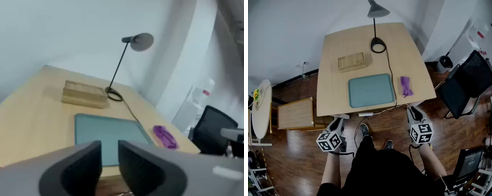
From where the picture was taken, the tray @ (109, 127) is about 0.449 m away.
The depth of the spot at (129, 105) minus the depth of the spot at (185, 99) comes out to -0.736 m.
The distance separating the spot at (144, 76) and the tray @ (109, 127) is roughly 1.040 m.
